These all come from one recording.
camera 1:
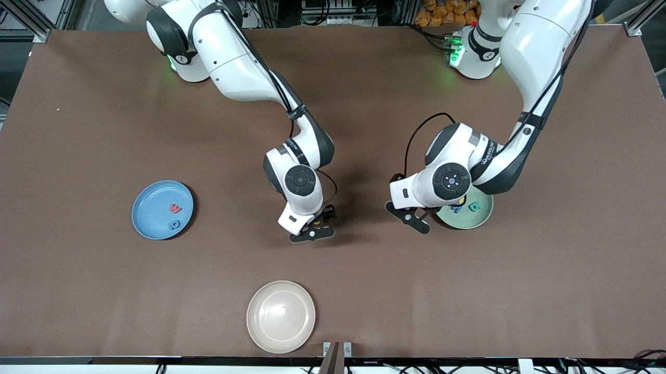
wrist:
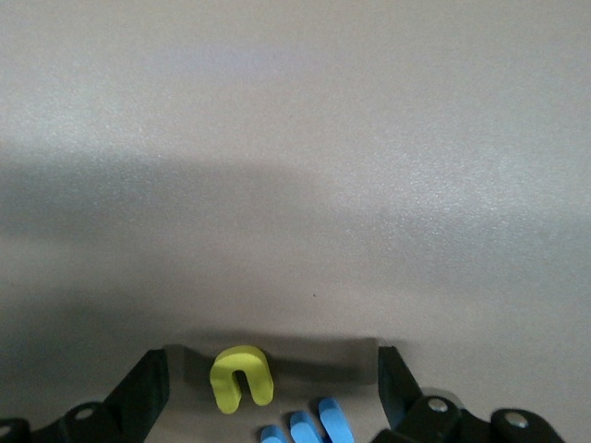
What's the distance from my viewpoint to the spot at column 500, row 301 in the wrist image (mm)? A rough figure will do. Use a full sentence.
The estimated depth of the spot at column 500, row 301 in the wrist image from the camera is 151 mm.
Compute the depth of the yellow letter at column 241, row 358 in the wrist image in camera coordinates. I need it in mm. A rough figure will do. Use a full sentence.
The estimated depth of the yellow letter at column 241, row 358 in the wrist image from the camera is 144 mm.
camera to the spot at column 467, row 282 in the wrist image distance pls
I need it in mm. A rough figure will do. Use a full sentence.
Looking through the camera, the spot at column 467, row 282 in the wrist image is about 150 mm away.
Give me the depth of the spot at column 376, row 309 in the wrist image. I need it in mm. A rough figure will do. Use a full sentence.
Along the camera's viewing axis, the spot at column 376, row 309 in the wrist image is 151 mm out.
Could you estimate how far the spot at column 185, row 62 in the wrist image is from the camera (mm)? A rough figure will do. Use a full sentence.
The spot at column 185, row 62 in the wrist image has a depth from the camera of 142 mm.
